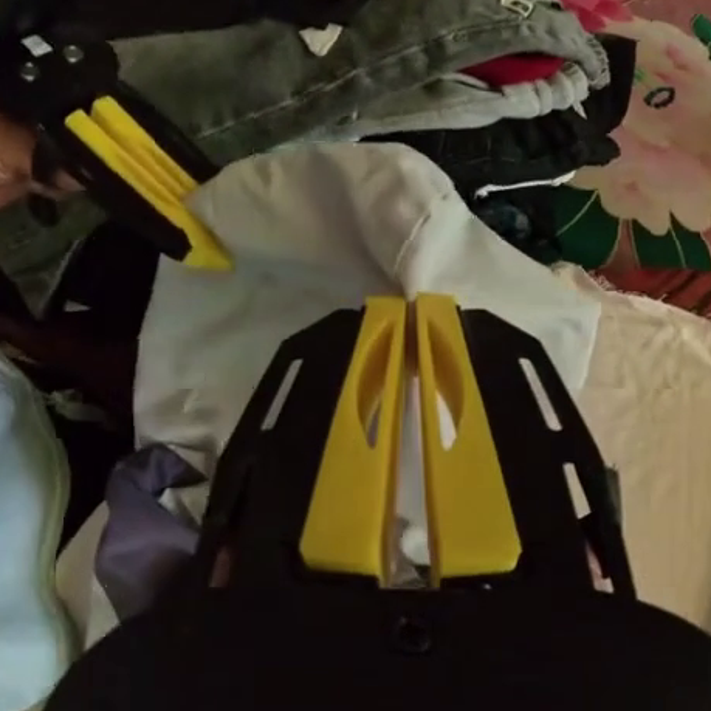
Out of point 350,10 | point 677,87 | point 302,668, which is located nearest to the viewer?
point 302,668

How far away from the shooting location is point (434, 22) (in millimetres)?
274

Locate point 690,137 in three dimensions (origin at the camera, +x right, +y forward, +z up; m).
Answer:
(0.531, 0.495, 0.337)

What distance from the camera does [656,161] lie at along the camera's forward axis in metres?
0.482

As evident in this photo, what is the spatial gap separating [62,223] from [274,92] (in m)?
0.254

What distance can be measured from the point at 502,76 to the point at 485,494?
353mm

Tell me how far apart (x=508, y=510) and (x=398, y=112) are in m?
0.333

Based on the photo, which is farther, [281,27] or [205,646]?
[281,27]

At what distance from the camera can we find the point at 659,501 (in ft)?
0.962

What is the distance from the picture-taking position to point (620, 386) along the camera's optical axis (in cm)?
32.0

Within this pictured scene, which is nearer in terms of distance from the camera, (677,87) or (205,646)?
(205,646)

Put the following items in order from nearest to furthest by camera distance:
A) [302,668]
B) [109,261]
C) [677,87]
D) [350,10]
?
[302,668] → [350,10] → [109,261] → [677,87]

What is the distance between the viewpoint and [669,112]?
513 mm

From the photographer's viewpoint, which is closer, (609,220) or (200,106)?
(200,106)

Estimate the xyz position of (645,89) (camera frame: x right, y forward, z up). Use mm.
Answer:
(486, 530, 442)

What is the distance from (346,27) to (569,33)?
0.628 feet

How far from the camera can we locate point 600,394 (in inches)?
12.64

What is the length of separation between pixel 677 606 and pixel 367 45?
1.748ft

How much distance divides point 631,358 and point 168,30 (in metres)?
0.501

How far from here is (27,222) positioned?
36.0 centimetres

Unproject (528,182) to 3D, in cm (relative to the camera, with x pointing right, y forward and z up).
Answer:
(15.8, 35.2, 15.7)

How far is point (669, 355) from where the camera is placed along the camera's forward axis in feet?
1.051

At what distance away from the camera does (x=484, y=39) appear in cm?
27.2
